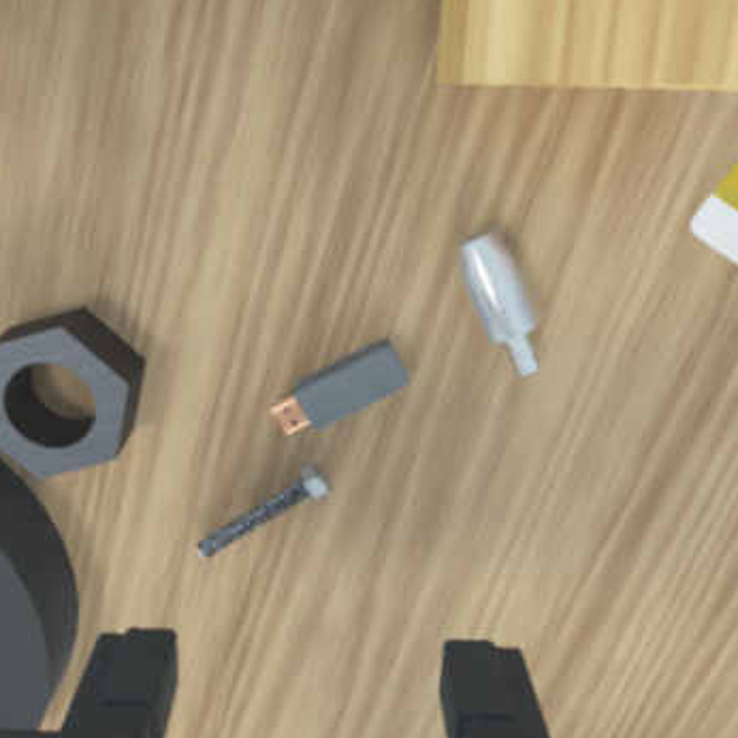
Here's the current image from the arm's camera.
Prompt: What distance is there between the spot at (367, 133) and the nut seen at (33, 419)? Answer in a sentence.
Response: As the crow flies, the spot at (367, 133) to the nut seen at (33, 419) is 9.9 centimeters.

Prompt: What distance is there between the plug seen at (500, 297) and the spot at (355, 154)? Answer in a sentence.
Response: As the crow flies, the plug seen at (500, 297) to the spot at (355, 154) is 4.3 centimeters.

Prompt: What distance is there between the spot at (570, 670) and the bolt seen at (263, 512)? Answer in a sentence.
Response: As the crow flies, the spot at (570, 670) to the bolt seen at (263, 512) is 9.5 centimeters.

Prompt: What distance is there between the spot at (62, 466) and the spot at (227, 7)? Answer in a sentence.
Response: As the crow flies, the spot at (62, 466) to the spot at (227, 7) is 10.3 centimeters.

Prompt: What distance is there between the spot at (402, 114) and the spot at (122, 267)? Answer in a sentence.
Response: As the crow flies, the spot at (402, 114) to the spot at (122, 267) is 7.0 centimeters.

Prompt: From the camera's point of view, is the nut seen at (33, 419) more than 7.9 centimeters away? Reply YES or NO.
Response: YES

